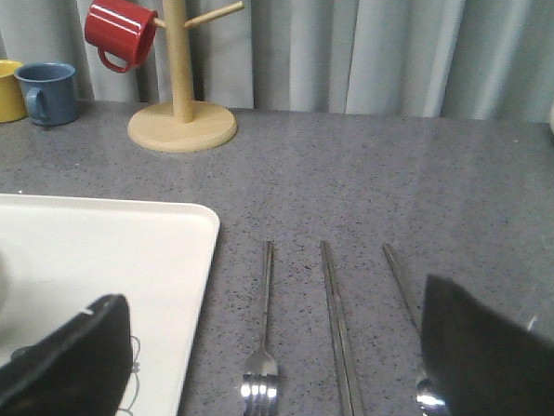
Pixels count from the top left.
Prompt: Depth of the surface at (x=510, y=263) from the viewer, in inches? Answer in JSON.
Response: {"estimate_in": 17.1}

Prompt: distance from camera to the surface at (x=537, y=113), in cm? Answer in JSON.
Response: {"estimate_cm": 70.0}

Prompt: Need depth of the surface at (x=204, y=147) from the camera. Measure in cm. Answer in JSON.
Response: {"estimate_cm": 59.6}

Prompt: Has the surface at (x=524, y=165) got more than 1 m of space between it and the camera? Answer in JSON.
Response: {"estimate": false}

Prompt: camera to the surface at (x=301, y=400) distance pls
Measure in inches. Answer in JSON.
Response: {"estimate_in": 12.3}

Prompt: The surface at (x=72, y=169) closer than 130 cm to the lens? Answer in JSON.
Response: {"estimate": true}

